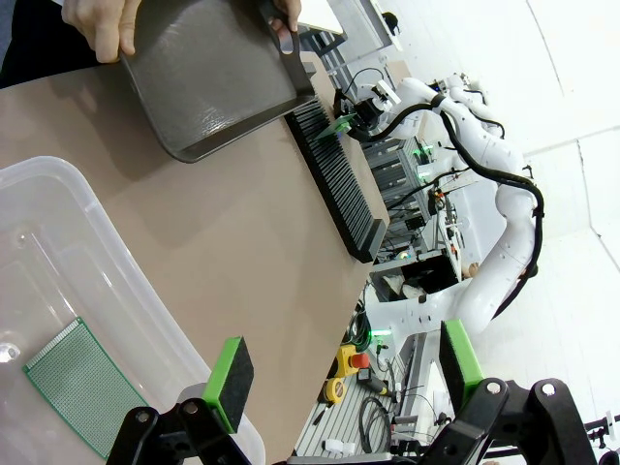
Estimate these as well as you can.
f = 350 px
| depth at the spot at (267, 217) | 0.575 m |
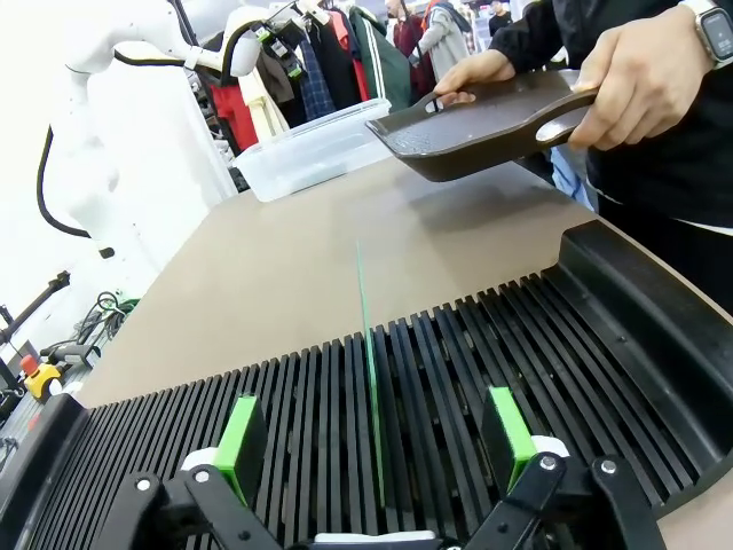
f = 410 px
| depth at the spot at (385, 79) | 1.686 m |
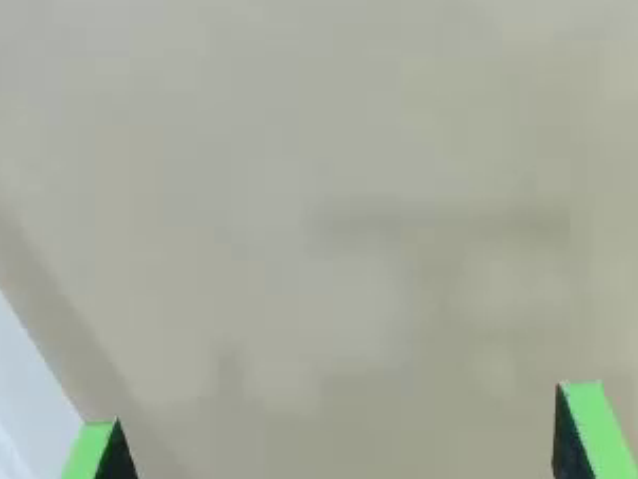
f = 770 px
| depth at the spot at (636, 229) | 0.237 m |
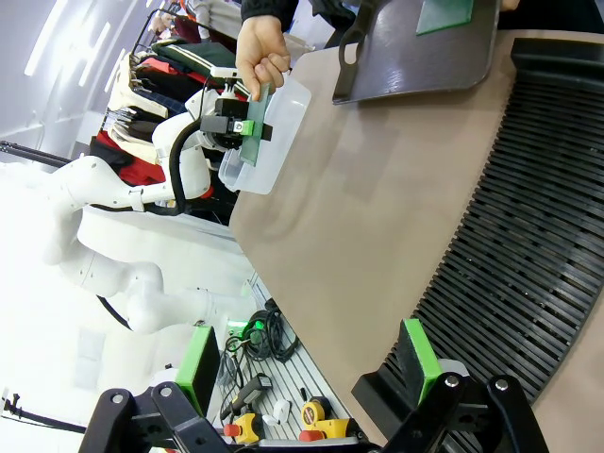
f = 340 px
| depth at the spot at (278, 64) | 0.477 m |
